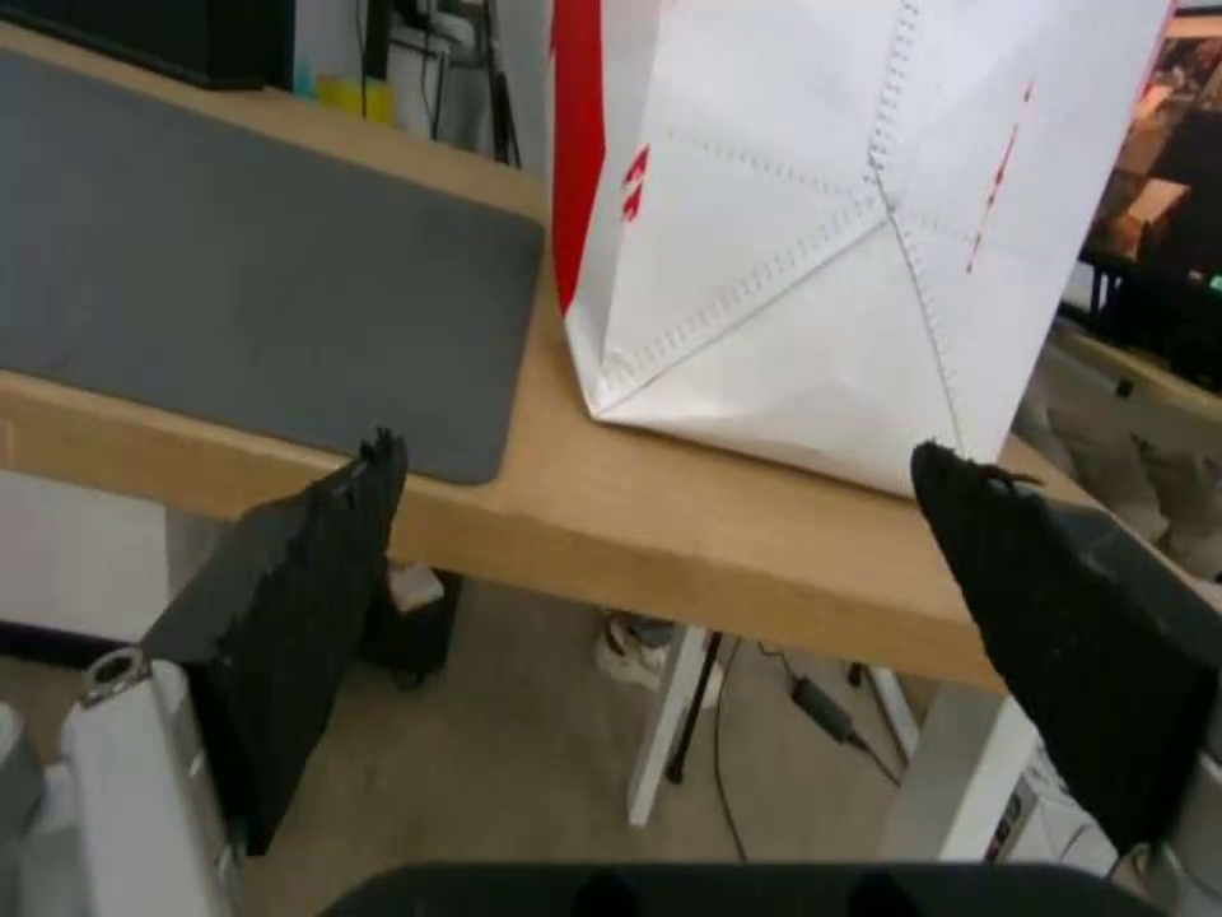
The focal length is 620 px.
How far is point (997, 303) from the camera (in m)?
0.259
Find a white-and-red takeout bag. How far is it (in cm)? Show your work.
Position in the image: (816, 229)
Opposite edges: (553, 248), (1080, 248)
Size in pixels = 1080 - 553 = 527 px
Real size ~ 22.6 cm
Depth = focal length * real size / size in pixels = 620 * 22.6 / 527 = 26.6 cm
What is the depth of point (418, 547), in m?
0.202
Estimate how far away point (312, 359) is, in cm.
24.6
